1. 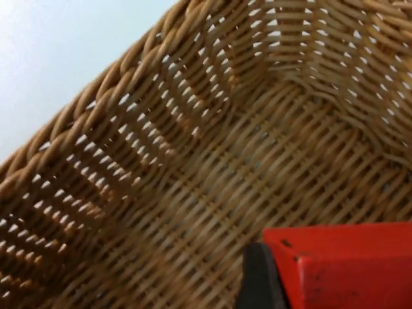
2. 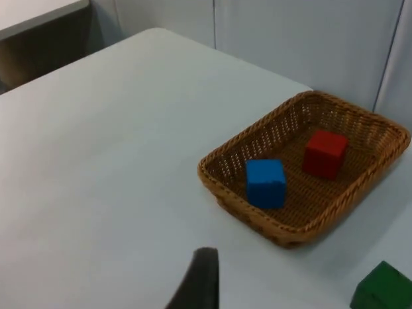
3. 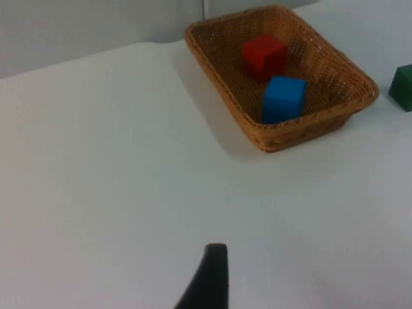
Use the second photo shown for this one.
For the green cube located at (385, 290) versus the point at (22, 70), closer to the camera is the green cube located at (385, 290).
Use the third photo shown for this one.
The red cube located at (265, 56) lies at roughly 0.602 m from the camera.
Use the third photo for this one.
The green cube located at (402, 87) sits 0.589 m from the camera.
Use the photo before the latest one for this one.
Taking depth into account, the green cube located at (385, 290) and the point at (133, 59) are 0.734 m apart.
